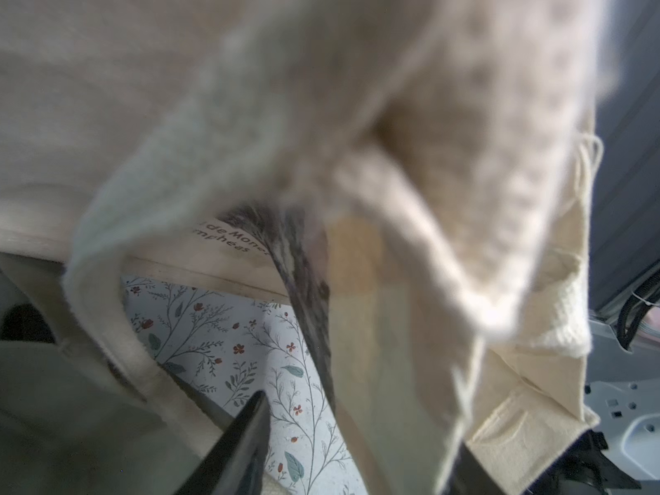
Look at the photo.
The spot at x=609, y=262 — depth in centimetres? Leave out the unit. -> 49.7
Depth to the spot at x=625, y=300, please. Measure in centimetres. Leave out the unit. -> 52.2
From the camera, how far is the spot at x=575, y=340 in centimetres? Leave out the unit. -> 9.4
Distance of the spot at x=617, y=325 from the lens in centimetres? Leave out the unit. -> 52.9
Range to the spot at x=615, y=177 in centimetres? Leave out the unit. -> 40.6
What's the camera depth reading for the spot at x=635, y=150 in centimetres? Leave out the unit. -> 37.9
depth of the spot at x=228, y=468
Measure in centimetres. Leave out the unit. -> 6.5
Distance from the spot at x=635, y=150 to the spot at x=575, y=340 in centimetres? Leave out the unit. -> 47.7
